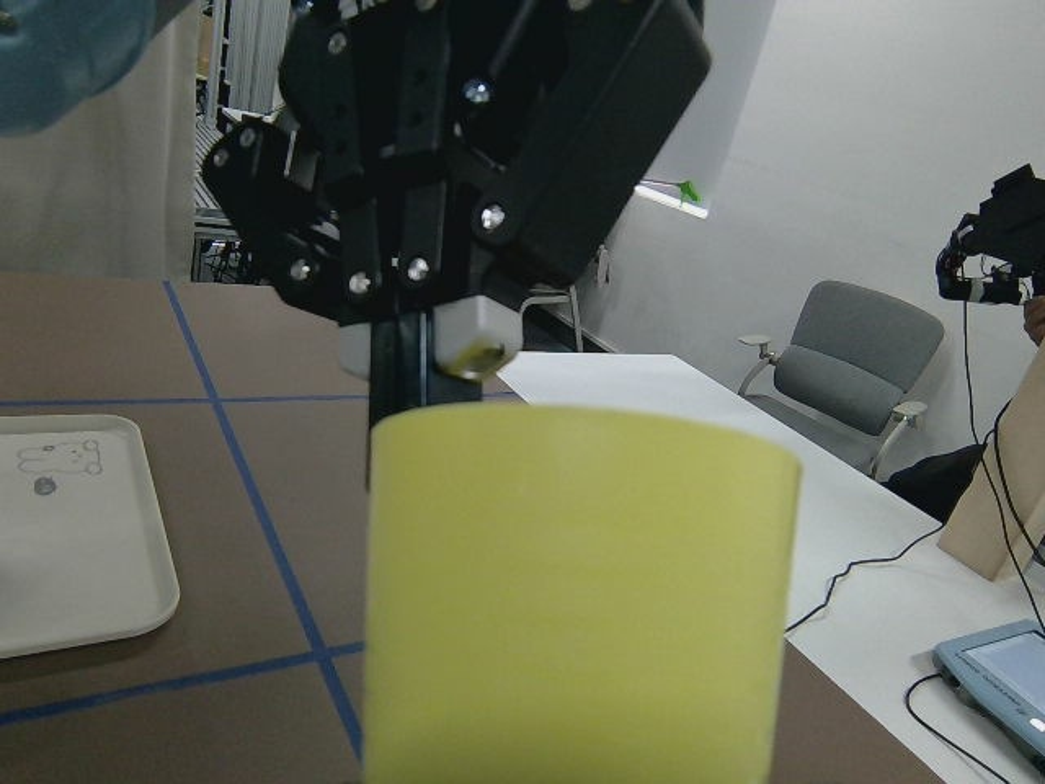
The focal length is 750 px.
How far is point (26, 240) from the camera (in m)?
1.545
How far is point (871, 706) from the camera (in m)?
0.789
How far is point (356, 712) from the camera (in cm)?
50.2
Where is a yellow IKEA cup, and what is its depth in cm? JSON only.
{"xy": [582, 564], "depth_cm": 10.8}
